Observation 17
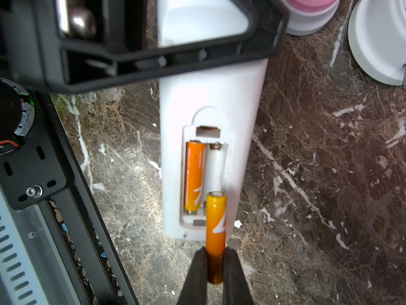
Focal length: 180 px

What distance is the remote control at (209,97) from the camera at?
Looks like 8.1cm.
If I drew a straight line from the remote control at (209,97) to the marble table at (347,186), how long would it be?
Around 21.9cm.
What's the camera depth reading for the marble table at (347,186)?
Roughly 20.4cm.
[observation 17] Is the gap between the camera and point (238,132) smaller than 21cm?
Yes.
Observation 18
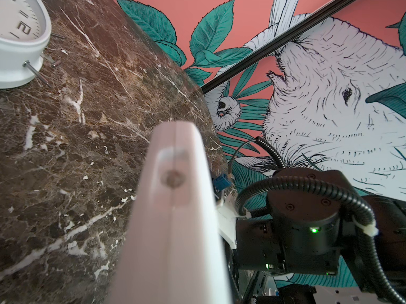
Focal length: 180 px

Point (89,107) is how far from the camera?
Around 23.2cm.
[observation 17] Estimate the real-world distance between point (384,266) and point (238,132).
Close to 26.5cm.
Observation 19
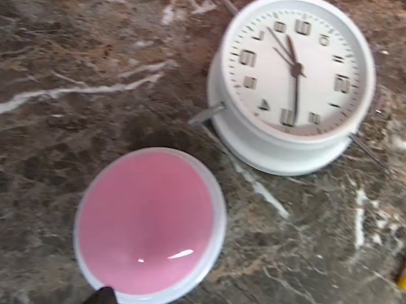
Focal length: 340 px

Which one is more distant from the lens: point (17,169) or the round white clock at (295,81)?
Point (17,169) is the farther one.
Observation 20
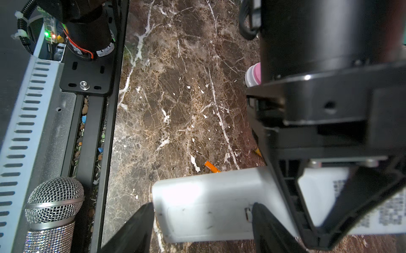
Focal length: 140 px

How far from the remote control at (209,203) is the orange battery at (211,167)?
It's about 16.4cm.
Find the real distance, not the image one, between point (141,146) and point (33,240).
It comes to 14.7cm.
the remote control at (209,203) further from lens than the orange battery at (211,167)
No.
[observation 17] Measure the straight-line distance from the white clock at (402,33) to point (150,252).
They're about 33.5cm apart.
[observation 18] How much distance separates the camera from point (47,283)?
Around 13.6cm.
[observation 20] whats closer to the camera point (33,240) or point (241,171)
Point (241,171) is closer to the camera.
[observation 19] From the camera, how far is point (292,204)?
Close to 23.5cm.
